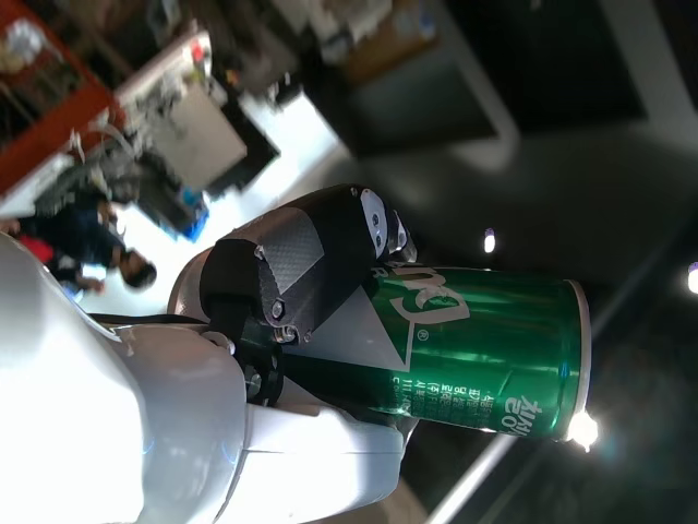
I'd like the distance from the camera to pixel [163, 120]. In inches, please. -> 77.8 inches or so.
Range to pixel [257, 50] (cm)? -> 222.0 centimetres, roughly.
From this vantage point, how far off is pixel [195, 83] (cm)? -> 188.9 centimetres from the camera.
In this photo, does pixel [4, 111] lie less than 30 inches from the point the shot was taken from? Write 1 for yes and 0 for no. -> 0
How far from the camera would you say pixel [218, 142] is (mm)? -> The depth is 2064 millimetres.
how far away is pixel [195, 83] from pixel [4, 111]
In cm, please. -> Straight line: 78.8 centimetres.
